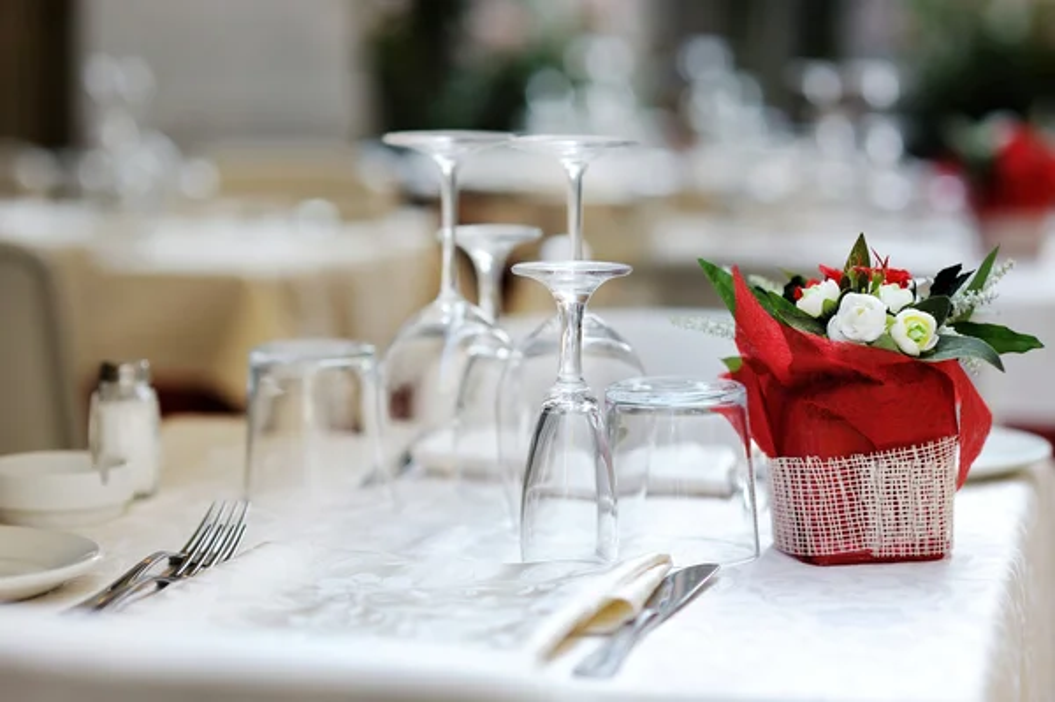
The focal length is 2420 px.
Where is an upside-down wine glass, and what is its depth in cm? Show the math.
Pixel: (549, 333)
Endpoints: (514, 519), (588, 136)
Size in pixels = √((588 − 514)² + (519 − 136)²) = 390 px
Real size ≈ 21.5 cm
Distance = focal length × real size ÷ size in pixels = 2420 × 21.5 ÷ 390 = 133.4 cm
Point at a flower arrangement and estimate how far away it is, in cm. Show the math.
Pixel: (865, 400)
Endpoints: (862, 234), (862, 562)
Size in pixels = 562 − 234 = 328 px
Real size ≈ 16.8 cm
Distance = focal length × real size ÷ size in pixels = 2420 × 16.8 ÷ 328 = 124.0 cm
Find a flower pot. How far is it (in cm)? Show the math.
Pixel: (865, 505)
Endpoints: (771, 514), (953, 495)
Size in pixels = √((953 − 771)² + (514 − 495)²) = 183 px
Real size ≈ 9.4 cm
Distance = focal length × real size ÷ size in pixels = 2420 × 9.4 ÷ 183 = 124.3 cm
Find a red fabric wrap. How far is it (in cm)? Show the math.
Pixel: (848, 393)
Endpoints: (742, 365), (987, 431)
Size in pixels = √((987 − 742)² + (431 − 365)²) = 254 px
Real size ≈ 13.0 cm
Distance = focal length × real size ÷ size in pixels = 2420 × 13.0 ÷ 254 = 123.9 cm
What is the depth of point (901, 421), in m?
1.238
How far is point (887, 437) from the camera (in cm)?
124.0
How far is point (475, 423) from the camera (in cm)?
141.4
